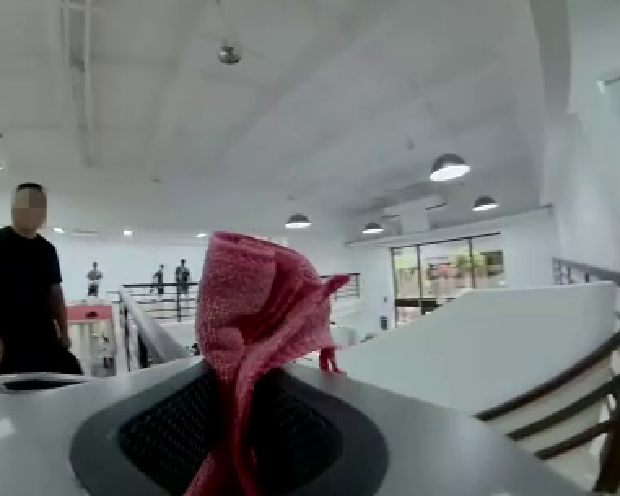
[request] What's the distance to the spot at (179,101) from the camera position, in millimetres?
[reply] Roughly 2540 millimetres.
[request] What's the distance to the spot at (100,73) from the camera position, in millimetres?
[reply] Roughly 1630 millimetres.
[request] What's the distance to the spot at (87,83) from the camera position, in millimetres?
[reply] Roughly 1545 millimetres.
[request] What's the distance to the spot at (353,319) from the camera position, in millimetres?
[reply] Roughly 7825 millimetres.
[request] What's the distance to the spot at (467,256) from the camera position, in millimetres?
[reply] Roughly 6008 millimetres.
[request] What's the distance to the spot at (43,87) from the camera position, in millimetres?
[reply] Roughly 1321 millimetres.
